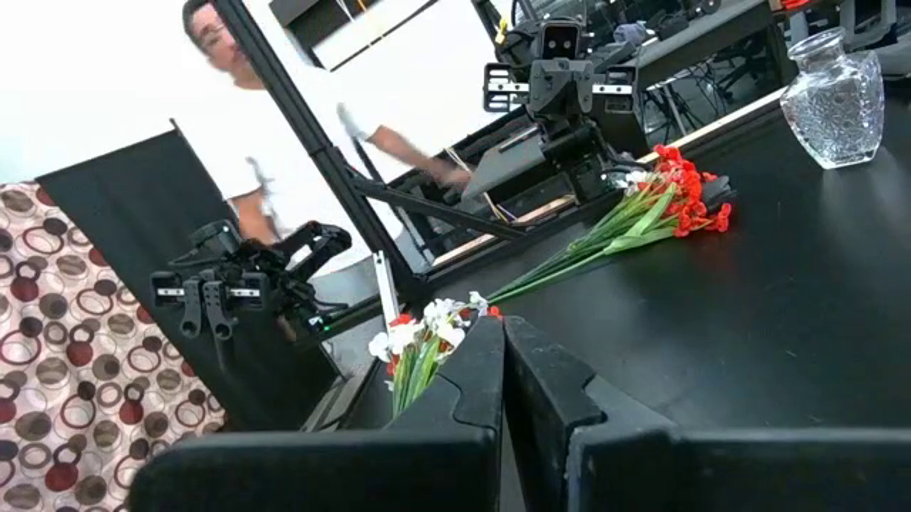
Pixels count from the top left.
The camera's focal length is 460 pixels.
- farther one between the vase at pixel 833,107 and the patterned at pixel 106,398: The patterned.
- the vase at pixel 833,107 overall length: 133 mm.
